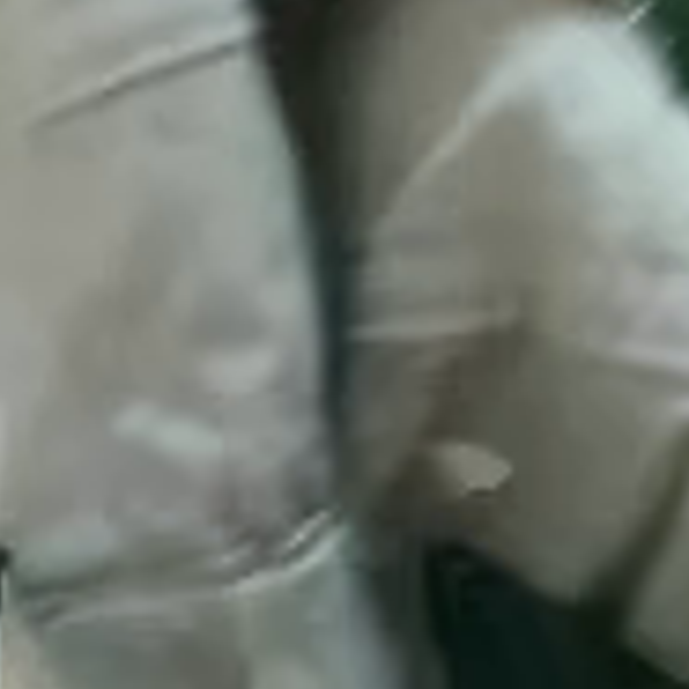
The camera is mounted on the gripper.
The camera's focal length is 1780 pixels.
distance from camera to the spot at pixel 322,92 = 16 centimetres.
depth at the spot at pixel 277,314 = 15 centimetres.
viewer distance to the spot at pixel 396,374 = 16 centimetres.
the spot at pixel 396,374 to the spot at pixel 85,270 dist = 3 centimetres.
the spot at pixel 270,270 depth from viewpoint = 15 centimetres.
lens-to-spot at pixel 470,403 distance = 15 centimetres.
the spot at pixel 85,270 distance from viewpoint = 16 centimetres.
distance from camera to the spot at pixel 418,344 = 15 centimetres.
